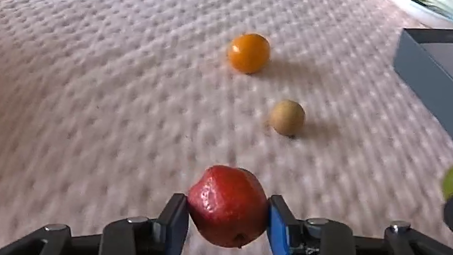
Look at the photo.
- In a top-bottom mirrored copy of this photo, which side shows the pink cloth located at (x=54, y=113), left or right?
- Left.
- To put the pink cloth located at (x=54, y=113) at the image centre by turning the camera, should the camera turn right or left?
- Left.
